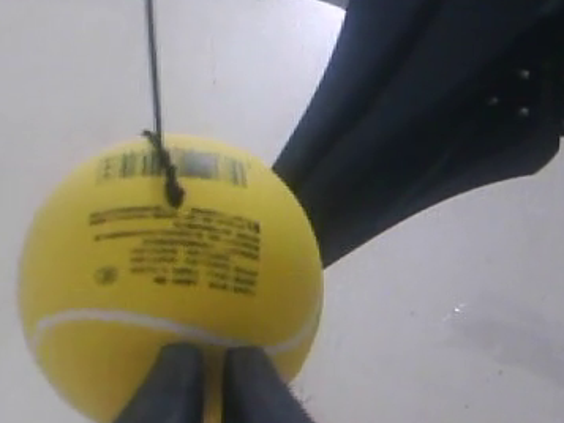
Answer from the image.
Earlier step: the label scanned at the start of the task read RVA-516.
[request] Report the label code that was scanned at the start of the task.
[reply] The scanned label code was RVA-516.
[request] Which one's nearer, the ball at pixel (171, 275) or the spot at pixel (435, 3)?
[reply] the ball at pixel (171, 275)
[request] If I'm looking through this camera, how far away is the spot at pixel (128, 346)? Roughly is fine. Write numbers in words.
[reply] five inches
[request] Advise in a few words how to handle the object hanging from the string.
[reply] Grip it gently and avoid snagging the string.
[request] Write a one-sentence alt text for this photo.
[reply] A yellow ball with a white curved line and black printed text hangs from a dark string against a pale background, with dark gripper parts nearby.
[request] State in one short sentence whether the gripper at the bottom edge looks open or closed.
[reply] The dark fingertips at the bottom edge have a narrow gap between them, so the gripper looks slightly open.
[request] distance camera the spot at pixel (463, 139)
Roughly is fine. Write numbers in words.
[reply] seven inches
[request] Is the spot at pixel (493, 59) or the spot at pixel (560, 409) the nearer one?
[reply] the spot at pixel (493, 59)
